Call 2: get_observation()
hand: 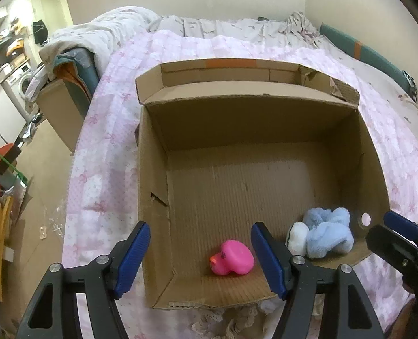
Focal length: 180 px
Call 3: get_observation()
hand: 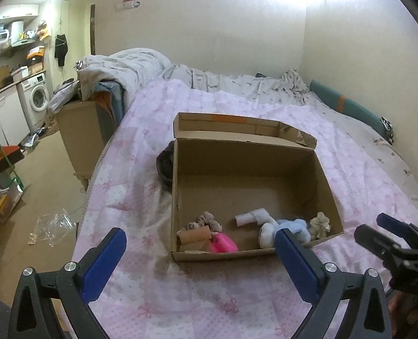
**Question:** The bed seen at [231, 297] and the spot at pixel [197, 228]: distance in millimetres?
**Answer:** 127

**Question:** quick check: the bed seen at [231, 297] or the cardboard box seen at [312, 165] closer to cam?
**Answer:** bed

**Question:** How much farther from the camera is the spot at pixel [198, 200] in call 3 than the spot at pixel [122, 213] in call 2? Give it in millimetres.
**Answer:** 106

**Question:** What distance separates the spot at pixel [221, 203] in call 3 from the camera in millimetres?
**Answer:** 343

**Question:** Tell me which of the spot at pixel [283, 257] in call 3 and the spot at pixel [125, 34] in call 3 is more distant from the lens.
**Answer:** spot at pixel [125, 34] in call 3

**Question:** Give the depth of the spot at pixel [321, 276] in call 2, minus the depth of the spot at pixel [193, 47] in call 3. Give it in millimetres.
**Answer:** -1300

